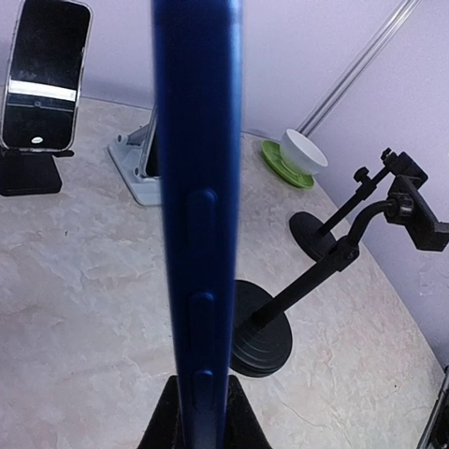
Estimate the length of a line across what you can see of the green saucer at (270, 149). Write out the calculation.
Physical span ≈ 14.1 cm
Opposite edges: (261, 143), (307, 188)
Span in pixels = √((307 - 261)² + (188 - 143)²) = 64 px
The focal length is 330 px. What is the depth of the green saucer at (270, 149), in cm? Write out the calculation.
Depth = focal length · physical span / span in pixels = 330 · 14.1 / 64 = 72.7 cm
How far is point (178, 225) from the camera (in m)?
0.041
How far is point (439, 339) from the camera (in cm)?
61.5
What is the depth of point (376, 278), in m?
0.620
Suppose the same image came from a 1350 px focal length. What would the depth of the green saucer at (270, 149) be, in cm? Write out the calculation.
Depth = focal length · physical span / span in pixels = 1350 · 14.1 / 64 = 297.4 cm
